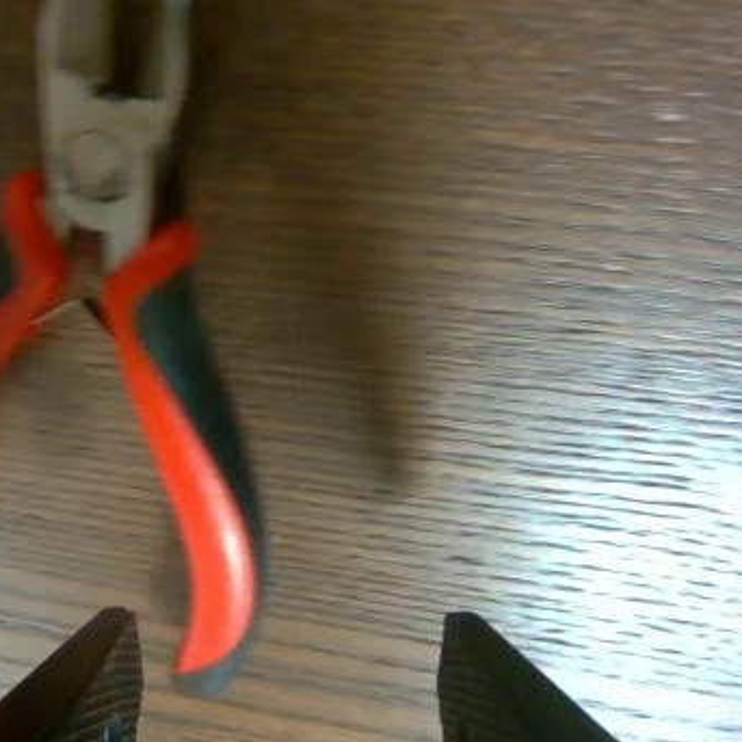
What's the fingertip-to-target distance if the target is the pliers located at x=102, y=187 (metres)? -> roughly 0.063 m
